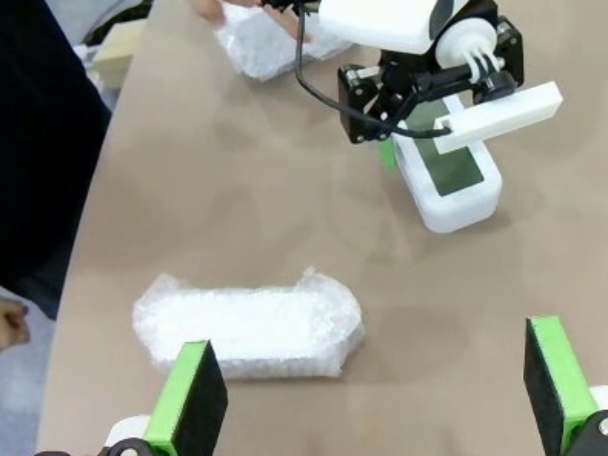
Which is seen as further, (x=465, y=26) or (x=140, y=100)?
(x=140, y=100)

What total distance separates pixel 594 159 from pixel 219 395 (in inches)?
17.70

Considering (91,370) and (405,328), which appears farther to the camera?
(91,370)

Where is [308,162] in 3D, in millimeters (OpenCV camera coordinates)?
(4, -62, 534)

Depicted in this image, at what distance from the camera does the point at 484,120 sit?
0.965 feet

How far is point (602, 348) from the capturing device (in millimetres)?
399

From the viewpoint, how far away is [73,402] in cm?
48.2

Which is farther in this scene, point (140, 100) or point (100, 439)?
point (140, 100)

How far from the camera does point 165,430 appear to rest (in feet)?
0.362

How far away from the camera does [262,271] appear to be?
1.630 feet

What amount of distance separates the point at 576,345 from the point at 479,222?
0.136 metres

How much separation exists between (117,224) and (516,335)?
1.289 ft

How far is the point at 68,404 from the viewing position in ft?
1.584

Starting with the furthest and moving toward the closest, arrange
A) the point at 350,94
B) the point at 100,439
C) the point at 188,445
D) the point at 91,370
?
the point at 91,370 → the point at 100,439 → the point at 350,94 → the point at 188,445

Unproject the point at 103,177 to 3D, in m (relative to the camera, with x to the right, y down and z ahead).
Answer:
(-0.219, -0.051, 0.584)

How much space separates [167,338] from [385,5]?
27.5cm

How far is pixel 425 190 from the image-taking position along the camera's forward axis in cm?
44.5

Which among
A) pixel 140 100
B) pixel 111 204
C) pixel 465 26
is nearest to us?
pixel 465 26

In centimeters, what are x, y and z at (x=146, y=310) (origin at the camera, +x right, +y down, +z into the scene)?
(-12.0, 6.3, 41.4)

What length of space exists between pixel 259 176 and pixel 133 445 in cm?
44.9

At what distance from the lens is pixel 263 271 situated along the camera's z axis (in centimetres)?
49.6

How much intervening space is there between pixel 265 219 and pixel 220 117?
13.7 cm

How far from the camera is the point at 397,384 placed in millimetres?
429
